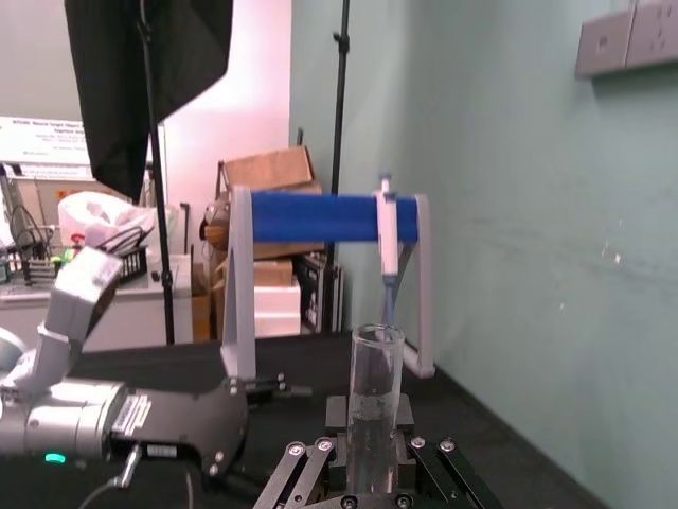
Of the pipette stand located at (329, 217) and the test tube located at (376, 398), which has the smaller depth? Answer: test tube
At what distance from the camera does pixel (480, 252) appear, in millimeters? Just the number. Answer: 994
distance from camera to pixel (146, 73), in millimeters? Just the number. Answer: 961
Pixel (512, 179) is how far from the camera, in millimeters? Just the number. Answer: 890
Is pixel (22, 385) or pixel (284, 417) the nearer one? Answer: pixel (22, 385)
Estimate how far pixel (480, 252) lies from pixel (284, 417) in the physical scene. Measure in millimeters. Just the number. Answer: 650
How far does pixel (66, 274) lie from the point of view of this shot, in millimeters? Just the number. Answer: 230
